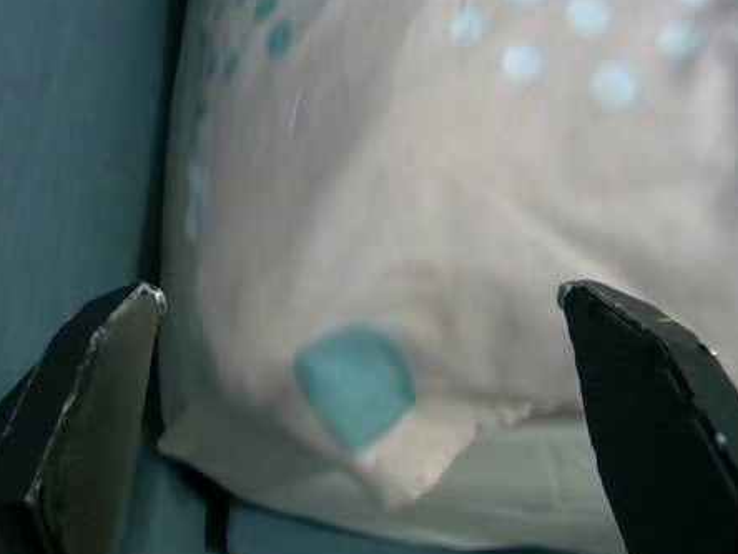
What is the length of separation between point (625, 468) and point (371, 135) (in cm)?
13.8

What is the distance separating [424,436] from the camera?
0.737ft

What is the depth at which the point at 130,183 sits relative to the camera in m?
0.308

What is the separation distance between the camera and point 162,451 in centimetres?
32.0

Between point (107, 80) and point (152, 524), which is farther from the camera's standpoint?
point (152, 524)

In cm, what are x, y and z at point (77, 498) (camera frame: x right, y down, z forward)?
(-3.3, 2.5, 7.6)

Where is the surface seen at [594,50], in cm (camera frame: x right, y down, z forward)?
(6.8, -6.8, 20.5)

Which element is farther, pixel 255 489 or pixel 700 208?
pixel 255 489

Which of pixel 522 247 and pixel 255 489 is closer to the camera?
pixel 522 247

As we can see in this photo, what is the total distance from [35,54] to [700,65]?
207 millimetres

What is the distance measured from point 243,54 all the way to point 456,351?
14.2 centimetres

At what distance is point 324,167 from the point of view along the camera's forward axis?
21.2 centimetres

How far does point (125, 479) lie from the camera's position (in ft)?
0.304

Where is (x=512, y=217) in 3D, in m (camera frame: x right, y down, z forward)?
(0.041, -0.017, 0.199)

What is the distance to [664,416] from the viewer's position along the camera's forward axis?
8.5 cm

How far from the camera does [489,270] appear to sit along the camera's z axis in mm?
201

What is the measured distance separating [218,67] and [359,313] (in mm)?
133

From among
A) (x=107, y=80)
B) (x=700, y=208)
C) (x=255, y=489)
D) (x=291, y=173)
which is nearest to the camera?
(x=700, y=208)

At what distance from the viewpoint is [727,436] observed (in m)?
0.077

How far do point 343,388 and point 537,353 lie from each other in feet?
0.195

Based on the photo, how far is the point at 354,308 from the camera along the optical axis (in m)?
0.205

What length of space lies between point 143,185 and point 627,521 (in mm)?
287

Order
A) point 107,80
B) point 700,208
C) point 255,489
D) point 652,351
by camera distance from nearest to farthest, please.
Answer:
point 652,351, point 700,208, point 107,80, point 255,489
